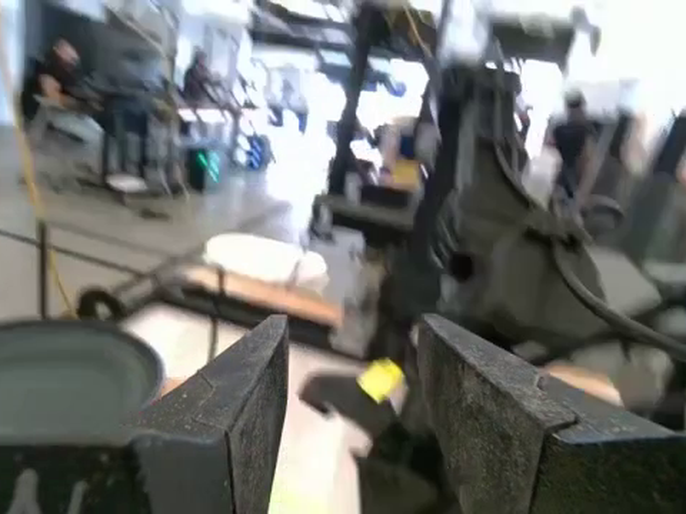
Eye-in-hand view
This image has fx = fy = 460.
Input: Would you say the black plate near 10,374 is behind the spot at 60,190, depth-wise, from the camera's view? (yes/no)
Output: no
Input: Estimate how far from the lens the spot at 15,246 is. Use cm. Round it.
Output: ~271cm
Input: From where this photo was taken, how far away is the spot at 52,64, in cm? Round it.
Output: ~361cm
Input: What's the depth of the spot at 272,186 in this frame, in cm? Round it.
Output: ~513cm
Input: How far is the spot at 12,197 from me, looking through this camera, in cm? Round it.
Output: ~343cm
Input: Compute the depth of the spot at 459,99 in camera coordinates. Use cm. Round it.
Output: ~44cm
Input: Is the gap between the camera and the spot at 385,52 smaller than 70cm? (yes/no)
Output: no
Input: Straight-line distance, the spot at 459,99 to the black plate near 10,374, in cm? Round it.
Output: ~48cm
